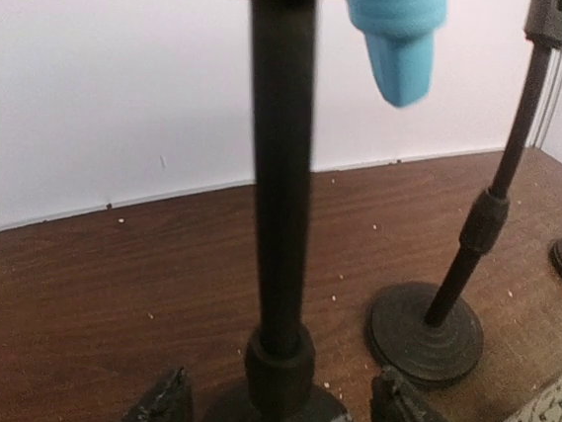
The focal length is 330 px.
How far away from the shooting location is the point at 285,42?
5.0cm

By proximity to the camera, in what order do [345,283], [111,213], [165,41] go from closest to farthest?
[345,283], [165,41], [111,213]

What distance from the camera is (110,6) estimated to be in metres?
0.297

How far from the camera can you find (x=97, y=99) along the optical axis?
35.1cm

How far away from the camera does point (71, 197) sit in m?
0.404

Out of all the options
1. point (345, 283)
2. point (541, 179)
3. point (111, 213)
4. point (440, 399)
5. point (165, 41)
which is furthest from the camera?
point (541, 179)

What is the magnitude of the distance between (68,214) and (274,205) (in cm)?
44.1

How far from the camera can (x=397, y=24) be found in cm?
8.3

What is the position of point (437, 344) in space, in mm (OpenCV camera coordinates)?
(127, 108, 235)

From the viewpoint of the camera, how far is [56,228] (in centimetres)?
36.6

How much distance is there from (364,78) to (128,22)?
332mm

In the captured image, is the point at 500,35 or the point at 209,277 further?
the point at 500,35

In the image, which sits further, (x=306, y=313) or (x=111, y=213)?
(x=111, y=213)

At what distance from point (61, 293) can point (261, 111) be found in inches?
13.18

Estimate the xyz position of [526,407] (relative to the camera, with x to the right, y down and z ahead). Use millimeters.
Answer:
(166, 132, 155)

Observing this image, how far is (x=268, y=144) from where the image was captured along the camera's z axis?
6.0cm

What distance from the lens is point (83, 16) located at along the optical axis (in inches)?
11.46

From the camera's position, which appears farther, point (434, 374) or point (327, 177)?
point (327, 177)

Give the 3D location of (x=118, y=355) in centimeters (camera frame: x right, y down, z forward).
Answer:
(-13.6, 12.1, 23.8)

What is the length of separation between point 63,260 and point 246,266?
0.214 metres

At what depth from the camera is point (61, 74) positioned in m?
0.317

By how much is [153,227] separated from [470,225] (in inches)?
13.03

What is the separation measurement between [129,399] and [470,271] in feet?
0.877
